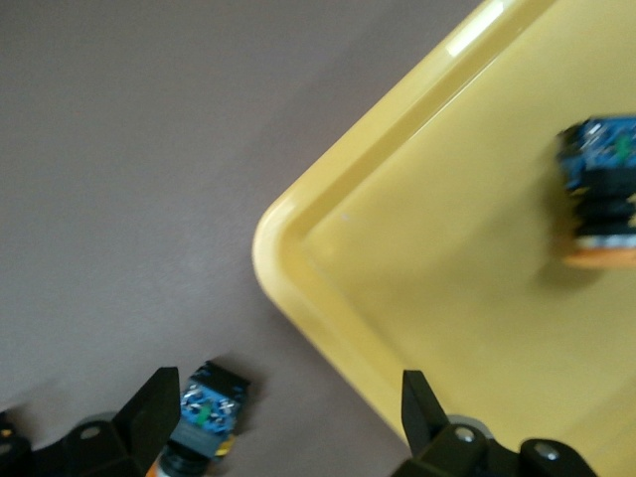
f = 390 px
The side offset from the fingertips to the yellow tray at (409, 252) works out to 6.5 cm to the right.
Going by the hand-eye camera, the hand must shift toward the yellow tray up.
